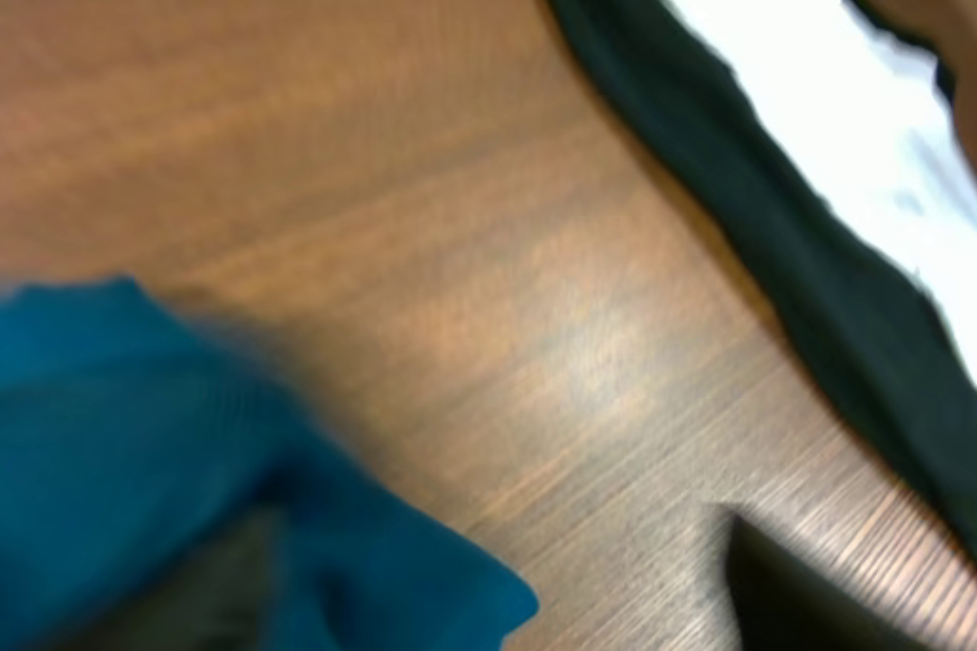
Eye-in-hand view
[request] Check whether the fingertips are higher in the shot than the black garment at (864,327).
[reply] No.
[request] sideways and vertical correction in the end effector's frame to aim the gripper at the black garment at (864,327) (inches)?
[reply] It's 8.4 inches to the right and 3.6 inches down in the gripper's frame.
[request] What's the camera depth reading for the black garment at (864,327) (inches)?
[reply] Estimated at 14.1 inches.
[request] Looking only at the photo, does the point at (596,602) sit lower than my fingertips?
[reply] Yes.
